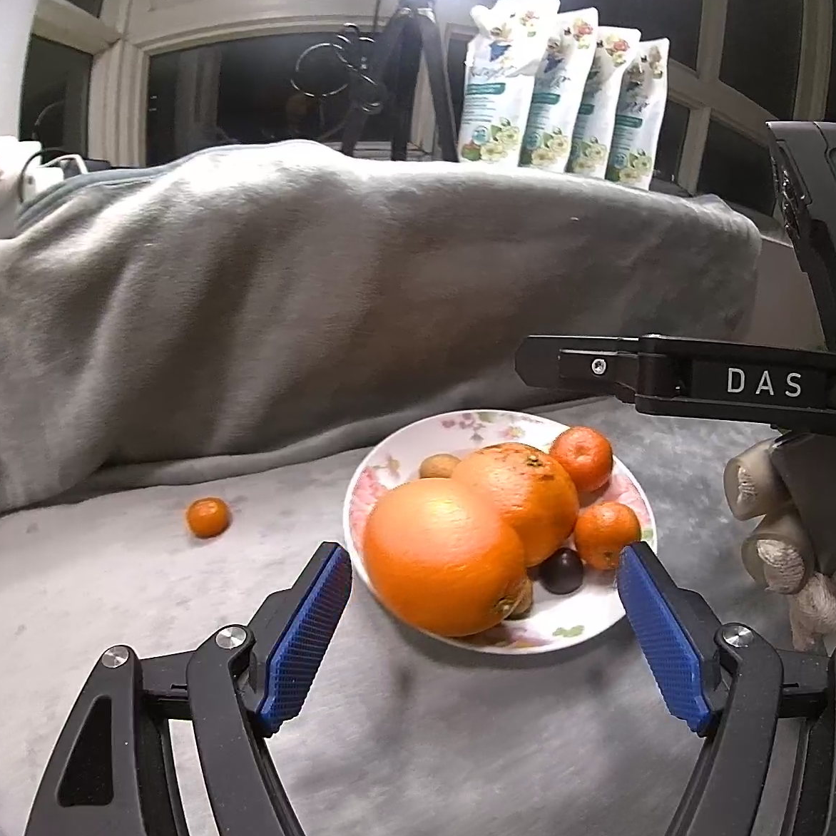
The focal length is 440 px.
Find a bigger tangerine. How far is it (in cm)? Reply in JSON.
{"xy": [443, 561], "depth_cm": 15.4}
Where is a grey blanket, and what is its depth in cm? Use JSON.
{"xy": [213, 313], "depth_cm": 22.2}
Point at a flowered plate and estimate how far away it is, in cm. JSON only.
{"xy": [558, 623], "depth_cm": 19.9}
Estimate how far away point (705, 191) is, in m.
1.226
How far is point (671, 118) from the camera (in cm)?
102.5
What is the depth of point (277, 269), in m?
0.230
